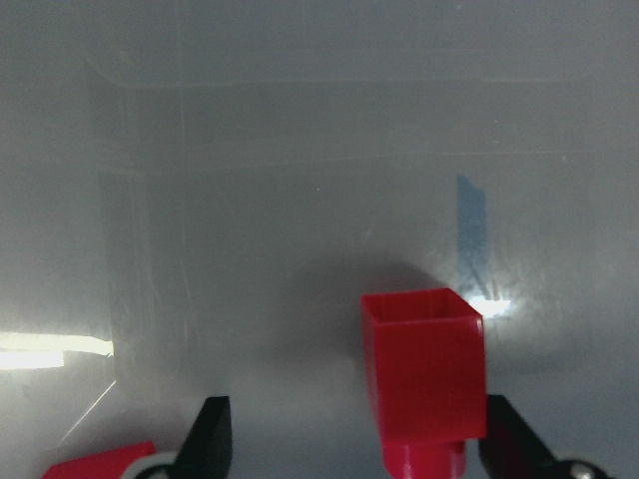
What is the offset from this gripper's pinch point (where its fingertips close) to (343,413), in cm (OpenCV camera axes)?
(-0.4, 0.6, 0.9)

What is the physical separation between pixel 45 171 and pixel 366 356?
12.4 centimetres

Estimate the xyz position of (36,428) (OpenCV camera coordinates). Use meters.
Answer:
(-0.102, 0.068, 0.164)

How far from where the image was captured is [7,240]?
15.6 cm

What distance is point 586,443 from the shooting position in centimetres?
17.5

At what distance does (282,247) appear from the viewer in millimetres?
161

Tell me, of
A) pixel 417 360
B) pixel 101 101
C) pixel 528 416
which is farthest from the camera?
pixel 528 416

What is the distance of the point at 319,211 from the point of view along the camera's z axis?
6.28 inches

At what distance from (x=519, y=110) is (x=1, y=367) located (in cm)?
20.1

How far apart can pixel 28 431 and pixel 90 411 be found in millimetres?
23

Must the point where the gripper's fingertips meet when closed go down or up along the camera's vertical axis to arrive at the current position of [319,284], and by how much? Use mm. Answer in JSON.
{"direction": "up", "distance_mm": 42}

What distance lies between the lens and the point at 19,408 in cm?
16.3

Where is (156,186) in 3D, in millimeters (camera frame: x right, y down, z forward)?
(-56, -18, 156)

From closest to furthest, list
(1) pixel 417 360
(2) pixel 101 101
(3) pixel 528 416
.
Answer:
(1) pixel 417 360 → (2) pixel 101 101 → (3) pixel 528 416

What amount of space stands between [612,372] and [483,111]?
0.357ft

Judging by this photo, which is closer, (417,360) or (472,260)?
(417,360)

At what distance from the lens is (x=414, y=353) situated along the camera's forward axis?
0.428ft

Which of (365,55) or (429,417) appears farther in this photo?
(365,55)

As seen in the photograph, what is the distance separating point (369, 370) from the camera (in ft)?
0.499

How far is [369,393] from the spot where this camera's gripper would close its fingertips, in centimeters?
0.6

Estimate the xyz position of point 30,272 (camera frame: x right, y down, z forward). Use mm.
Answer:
(-100, 12, 158)

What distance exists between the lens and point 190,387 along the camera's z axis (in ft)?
0.541

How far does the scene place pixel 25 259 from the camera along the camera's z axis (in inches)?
6.19

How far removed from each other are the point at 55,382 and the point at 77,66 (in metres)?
0.109

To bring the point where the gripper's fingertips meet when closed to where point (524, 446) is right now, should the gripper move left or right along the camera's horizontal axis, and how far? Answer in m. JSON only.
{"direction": "right", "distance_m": 0.040}

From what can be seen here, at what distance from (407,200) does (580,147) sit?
6.3 cm
